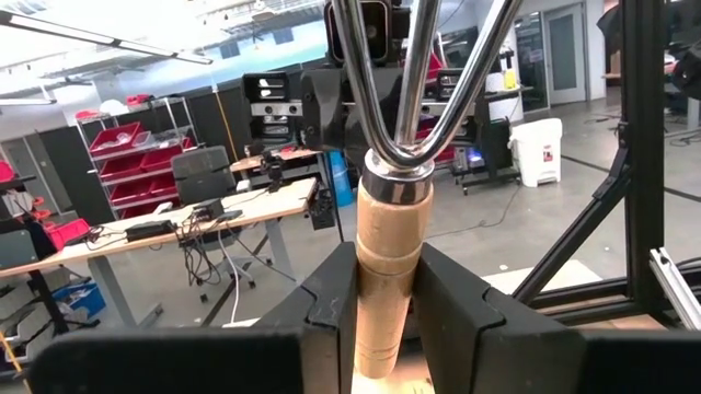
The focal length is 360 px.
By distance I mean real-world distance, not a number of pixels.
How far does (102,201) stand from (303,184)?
363.8cm

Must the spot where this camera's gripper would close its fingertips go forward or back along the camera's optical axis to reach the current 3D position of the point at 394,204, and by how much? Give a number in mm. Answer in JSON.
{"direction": "back", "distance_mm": 31}

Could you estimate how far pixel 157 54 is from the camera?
4418 mm

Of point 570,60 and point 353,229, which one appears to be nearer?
point 353,229

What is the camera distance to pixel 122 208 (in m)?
4.393

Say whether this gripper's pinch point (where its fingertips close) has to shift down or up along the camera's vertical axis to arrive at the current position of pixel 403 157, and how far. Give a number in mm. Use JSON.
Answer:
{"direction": "up", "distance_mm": 28}

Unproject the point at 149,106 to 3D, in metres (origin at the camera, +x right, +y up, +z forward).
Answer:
(-2.563, 1.177, 4.421)

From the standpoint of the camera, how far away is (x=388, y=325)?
10.3 centimetres

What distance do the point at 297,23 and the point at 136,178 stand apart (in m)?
2.890

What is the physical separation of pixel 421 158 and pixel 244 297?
2.821 meters

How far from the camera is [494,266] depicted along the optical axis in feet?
7.818

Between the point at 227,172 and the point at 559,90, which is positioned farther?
the point at 559,90

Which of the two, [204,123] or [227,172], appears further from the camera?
[204,123]

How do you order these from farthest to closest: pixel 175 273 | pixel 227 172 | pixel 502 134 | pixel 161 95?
pixel 161 95
pixel 502 134
pixel 175 273
pixel 227 172

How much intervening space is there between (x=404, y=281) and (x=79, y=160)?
5.592 meters

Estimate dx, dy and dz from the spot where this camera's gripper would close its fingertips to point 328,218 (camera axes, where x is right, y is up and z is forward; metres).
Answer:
(-0.164, -0.091, 2.048)

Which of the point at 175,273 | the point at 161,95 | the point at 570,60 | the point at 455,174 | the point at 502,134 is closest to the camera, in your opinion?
the point at 175,273

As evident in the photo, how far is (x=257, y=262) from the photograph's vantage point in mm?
3168

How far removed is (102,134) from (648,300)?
209.58 inches

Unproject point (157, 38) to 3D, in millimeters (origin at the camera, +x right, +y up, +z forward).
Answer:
(-2474, 2037, 4427)

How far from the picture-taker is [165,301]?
289.3cm

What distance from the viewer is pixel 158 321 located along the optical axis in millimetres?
2633

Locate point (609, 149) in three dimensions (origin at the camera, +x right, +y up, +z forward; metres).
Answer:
(3.049, 0.606, 4.178)

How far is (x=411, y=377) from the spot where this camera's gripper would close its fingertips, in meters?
0.482

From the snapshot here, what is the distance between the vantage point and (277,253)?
2416mm

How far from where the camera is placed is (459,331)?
0.218ft

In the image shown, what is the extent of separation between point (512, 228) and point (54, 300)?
3.363m
